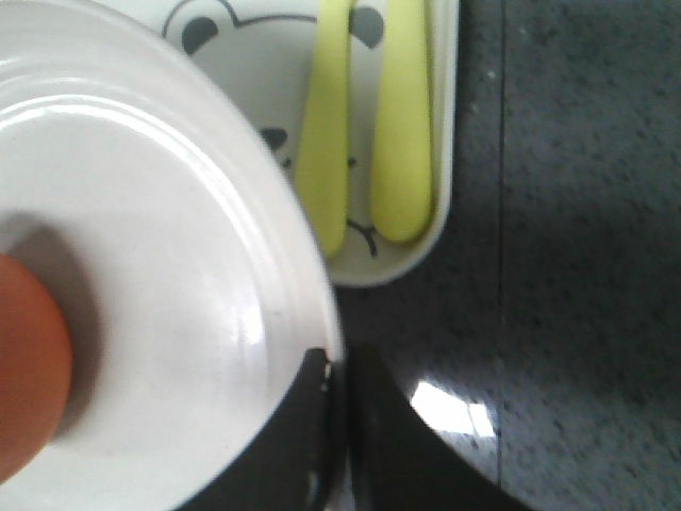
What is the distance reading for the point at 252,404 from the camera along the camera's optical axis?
0.484 ft

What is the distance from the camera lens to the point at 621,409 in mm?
179

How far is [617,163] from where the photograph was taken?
0.182 meters

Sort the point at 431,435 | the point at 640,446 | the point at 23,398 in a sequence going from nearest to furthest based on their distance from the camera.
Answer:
the point at 431,435 → the point at 23,398 → the point at 640,446

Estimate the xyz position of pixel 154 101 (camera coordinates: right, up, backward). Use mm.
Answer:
(-51, 39, -147)

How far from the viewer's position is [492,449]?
18.9 centimetres

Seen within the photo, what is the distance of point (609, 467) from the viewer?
179 millimetres

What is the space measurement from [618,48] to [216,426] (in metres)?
0.182

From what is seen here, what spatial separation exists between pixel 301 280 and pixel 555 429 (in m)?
0.113

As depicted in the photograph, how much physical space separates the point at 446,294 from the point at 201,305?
91 millimetres

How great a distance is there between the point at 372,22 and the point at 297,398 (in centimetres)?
15.5

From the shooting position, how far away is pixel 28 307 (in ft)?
0.505

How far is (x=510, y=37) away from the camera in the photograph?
193 mm

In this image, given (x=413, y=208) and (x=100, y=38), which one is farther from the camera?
(x=413, y=208)

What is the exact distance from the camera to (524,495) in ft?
0.610

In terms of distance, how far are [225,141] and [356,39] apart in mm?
88

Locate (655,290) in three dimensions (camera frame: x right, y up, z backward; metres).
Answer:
(0.107, -0.016, -0.178)

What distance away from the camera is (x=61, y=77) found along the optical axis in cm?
15.8

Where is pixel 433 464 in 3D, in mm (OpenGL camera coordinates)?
(13, -29, -70)

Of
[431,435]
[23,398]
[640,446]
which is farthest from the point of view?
[640,446]

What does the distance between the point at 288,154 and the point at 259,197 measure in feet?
0.239
